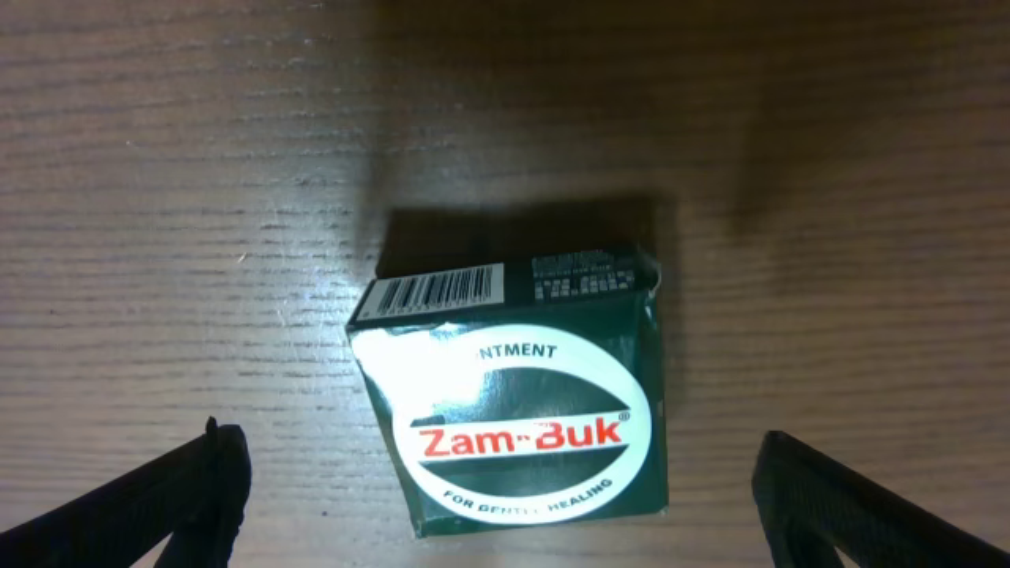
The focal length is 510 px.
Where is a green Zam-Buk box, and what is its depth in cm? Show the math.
Location: (510, 347)
Edges: (375, 409), (662, 377)
Size in the image = √((662 − 375)² + (409 − 377)²) = 289 px
Physical size ≈ 5.9 cm
Distance = focal length × physical size / size in the image = 510 × 5.9 / 289 = 10.4 cm
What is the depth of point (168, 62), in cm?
10.3
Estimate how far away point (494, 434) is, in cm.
10.8
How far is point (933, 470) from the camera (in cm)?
14.7
